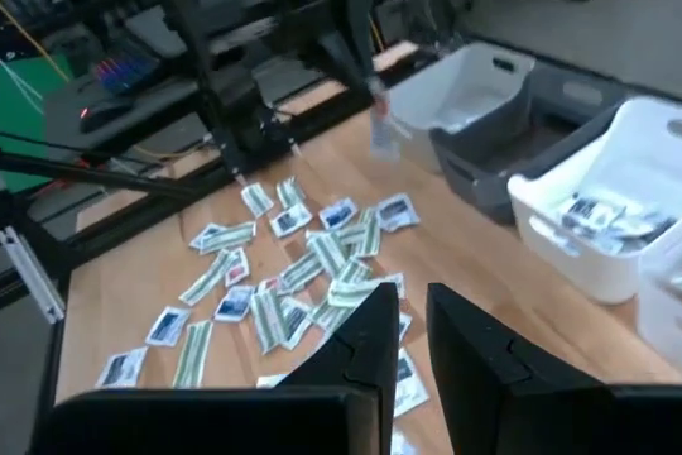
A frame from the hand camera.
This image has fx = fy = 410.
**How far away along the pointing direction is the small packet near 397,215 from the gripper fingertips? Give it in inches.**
15.7 in

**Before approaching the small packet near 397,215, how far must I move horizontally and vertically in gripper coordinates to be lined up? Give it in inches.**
right 0.5 in, down 4.5 in

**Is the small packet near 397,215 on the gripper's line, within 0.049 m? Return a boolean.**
false

